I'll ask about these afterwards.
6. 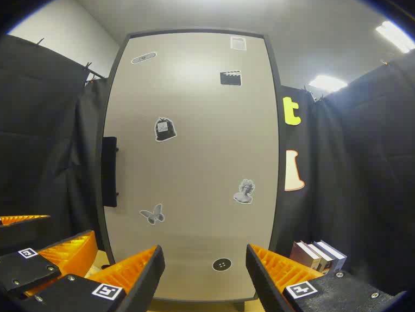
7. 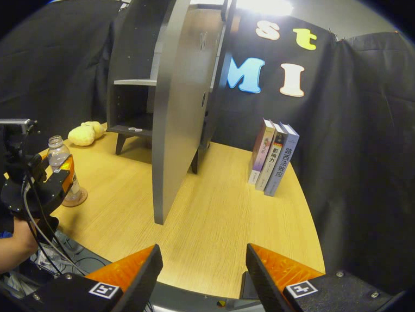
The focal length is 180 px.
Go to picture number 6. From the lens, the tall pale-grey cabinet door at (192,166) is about 329mm away.
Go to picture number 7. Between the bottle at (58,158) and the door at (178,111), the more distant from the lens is the bottle.
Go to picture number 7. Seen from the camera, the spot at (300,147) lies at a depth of 954mm.
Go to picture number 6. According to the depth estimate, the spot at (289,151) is 1176mm from the camera.
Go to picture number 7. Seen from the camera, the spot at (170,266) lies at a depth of 264mm.
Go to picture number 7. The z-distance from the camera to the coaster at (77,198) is 345mm.
